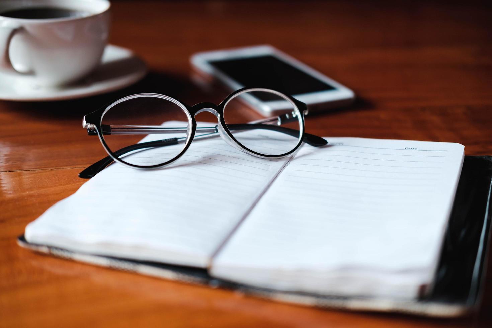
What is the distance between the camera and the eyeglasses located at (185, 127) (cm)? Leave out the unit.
44.8
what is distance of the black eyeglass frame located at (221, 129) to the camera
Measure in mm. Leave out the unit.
442
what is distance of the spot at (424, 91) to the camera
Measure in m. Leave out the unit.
0.573
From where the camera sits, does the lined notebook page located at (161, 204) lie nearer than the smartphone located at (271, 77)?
Yes.
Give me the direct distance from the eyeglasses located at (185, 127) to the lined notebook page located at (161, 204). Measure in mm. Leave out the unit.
86
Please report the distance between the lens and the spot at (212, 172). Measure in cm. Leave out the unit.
40.8
